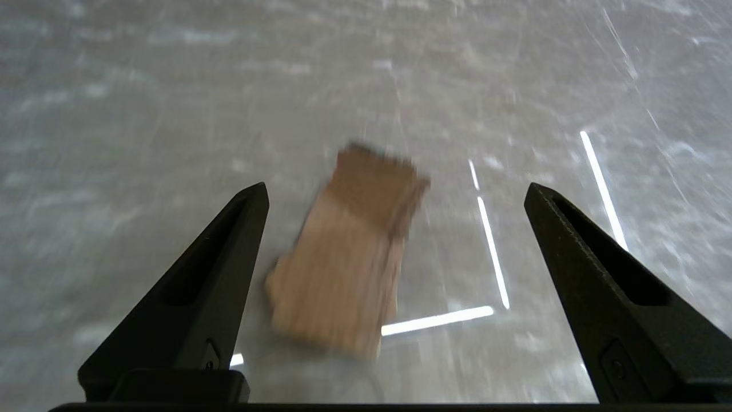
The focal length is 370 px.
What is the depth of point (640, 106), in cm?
31.5
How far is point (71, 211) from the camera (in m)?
0.19
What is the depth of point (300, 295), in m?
0.20
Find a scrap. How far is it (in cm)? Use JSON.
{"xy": [349, 257], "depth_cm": 21.7}
